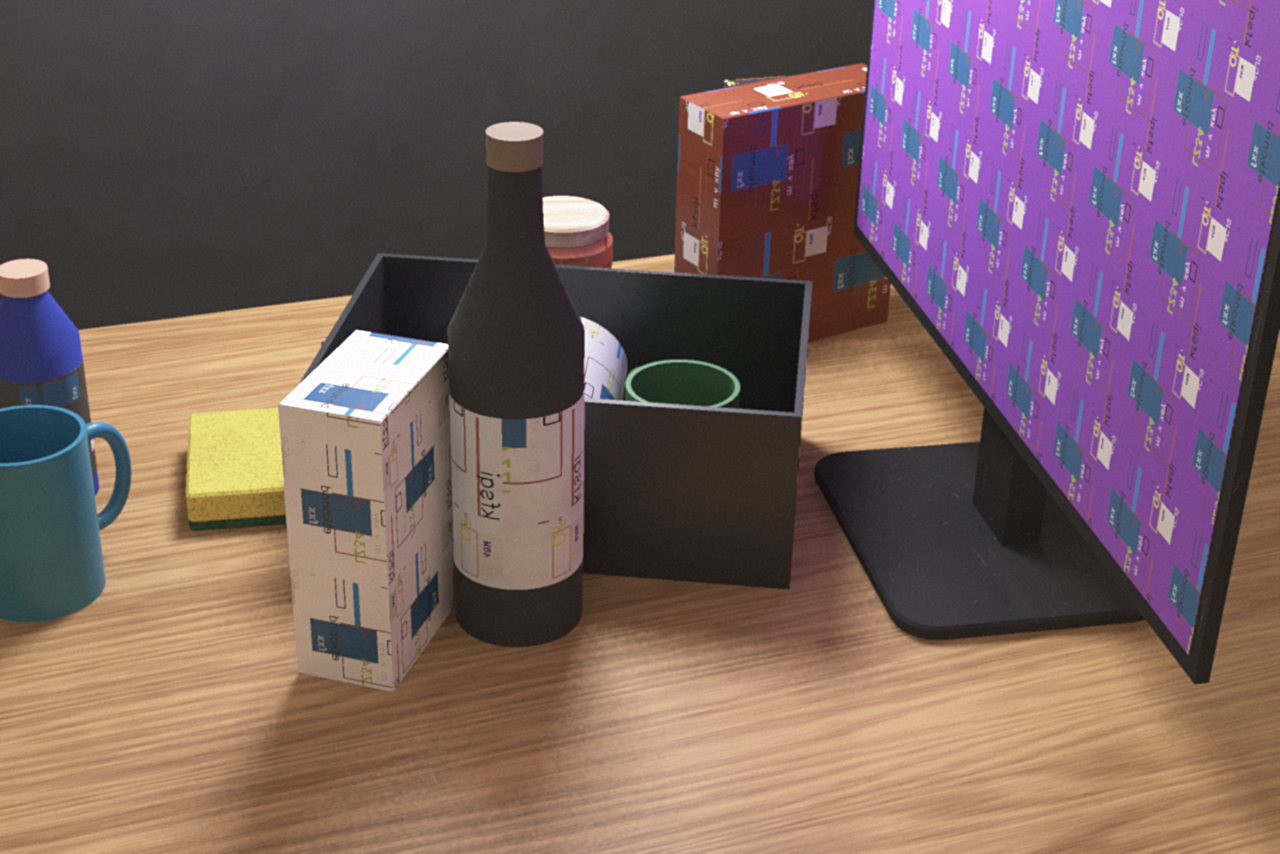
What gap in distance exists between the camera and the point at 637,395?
1.217 meters

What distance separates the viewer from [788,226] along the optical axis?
1412 millimetres

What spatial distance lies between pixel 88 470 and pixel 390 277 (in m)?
0.284

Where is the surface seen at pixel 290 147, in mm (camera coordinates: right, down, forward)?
(-327, -262, 1768)

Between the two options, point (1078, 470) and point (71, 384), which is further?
point (71, 384)

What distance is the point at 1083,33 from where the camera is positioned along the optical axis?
3.264ft

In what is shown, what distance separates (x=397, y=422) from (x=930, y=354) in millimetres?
583

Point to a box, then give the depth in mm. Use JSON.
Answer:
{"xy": [780, 192], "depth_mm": 1393}

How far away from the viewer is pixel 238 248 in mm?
1795

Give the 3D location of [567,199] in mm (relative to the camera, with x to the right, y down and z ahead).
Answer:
(-52, -163, 1352)

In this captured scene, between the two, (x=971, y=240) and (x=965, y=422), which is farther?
(x=965, y=422)

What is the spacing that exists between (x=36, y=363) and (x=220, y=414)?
0.150m

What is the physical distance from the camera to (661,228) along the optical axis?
194.9 centimetres

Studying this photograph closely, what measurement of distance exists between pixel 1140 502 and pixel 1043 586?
19.5 cm

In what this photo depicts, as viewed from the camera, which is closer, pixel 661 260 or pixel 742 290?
pixel 742 290

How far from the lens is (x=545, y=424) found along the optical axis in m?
1.035

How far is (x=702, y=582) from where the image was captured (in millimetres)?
1164

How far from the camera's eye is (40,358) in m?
1.170
